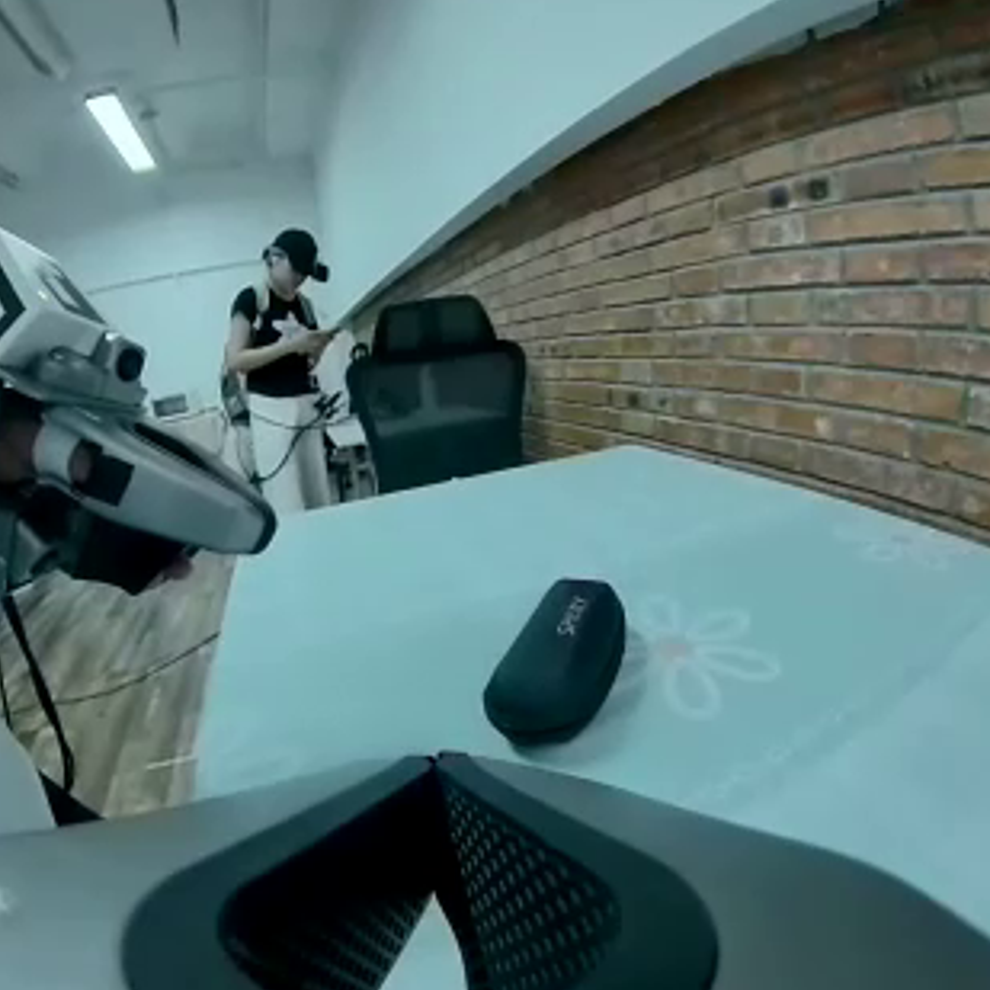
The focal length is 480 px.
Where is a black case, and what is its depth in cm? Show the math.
Location: (559, 671)
Opposite edges: (521, 636), (606, 694)
Span in pixels = sqrt((606 - 521)**2 + (694 - 636)**2) = 103 px
Actual span ~ 6.3 cm
Distance = focal length * actual span / span in pixels = 480 * 6.3 / 103 = 29.4 cm
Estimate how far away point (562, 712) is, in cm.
26.1
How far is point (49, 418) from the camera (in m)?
0.17
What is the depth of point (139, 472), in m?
0.18
